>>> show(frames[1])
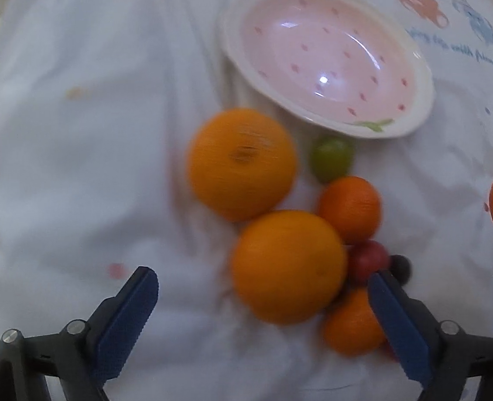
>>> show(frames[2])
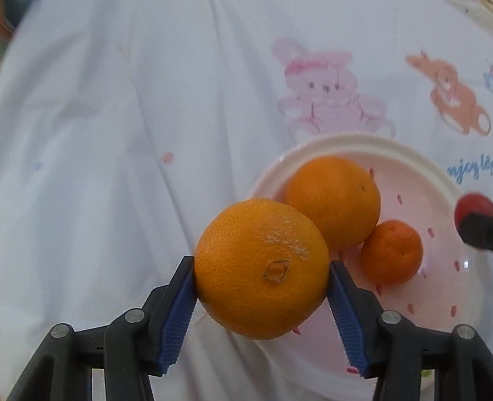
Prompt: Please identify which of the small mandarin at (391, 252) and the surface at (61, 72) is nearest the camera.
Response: The small mandarin at (391, 252) is nearer the lens.

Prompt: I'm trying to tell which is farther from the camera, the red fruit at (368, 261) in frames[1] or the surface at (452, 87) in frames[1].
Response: It would be the surface at (452, 87) in frames[1].

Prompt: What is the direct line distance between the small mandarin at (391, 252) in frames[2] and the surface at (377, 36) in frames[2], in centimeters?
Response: Close to 29.4 cm.

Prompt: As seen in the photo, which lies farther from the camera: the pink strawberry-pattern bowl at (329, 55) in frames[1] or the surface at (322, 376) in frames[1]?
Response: I think the pink strawberry-pattern bowl at (329, 55) in frames[1].

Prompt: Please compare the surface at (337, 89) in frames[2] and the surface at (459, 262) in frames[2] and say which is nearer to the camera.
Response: The surface at (459, 262) in frames[2].

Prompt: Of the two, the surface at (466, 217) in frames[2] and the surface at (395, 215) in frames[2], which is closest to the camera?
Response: Should be the surface at (466, 217) in frames[2].

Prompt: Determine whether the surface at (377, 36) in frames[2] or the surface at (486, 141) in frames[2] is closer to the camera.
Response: I'd say the surface at (486, 141) in frames[2].

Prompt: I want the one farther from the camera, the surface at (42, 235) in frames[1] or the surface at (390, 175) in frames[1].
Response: The surface at (390, 175) in frames[1] is farther.

